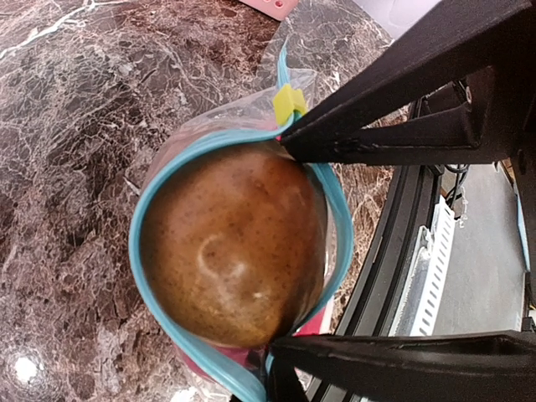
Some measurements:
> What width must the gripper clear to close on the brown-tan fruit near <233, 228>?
about 49 mm
